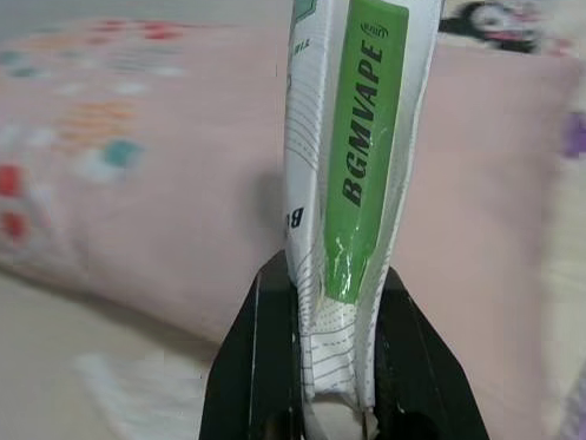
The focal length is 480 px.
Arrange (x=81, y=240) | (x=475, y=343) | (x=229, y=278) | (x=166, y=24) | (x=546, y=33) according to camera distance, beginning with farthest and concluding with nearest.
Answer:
(x=546, y=33), (x=166, y=24), (x=81, y=240), (x=229, y=278), (x=475, y=343)

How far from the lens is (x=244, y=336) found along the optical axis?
75 millimetres

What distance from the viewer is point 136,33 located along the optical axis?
0.47 m

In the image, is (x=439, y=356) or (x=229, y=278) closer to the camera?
(x=439, y=356)

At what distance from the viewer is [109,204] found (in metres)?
0.30

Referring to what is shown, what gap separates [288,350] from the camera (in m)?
0.07

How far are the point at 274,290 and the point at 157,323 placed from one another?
30.4 centimetres

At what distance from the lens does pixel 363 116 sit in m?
0.10

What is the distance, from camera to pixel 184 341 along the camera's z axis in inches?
13.85

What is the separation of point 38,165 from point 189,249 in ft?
0.45

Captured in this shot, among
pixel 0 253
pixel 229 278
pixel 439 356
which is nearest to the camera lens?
pixel 439 356

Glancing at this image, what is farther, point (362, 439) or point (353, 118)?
point (353, 118)

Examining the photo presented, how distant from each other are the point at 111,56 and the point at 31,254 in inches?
7.55

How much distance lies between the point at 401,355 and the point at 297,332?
16 mm

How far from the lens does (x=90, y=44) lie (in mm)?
448

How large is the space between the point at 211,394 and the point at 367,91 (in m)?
0.07

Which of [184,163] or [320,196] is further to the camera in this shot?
[184,163]

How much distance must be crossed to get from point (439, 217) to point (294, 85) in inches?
7.15

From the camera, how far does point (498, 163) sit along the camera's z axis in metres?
0.30

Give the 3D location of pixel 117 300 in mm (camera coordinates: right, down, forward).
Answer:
(-115, 53, 312)

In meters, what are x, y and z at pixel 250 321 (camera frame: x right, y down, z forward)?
(-0.007, 0.016, 0.078)

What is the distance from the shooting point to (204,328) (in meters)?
0.28

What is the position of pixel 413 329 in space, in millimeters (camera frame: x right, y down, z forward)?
(19, 17, 76)
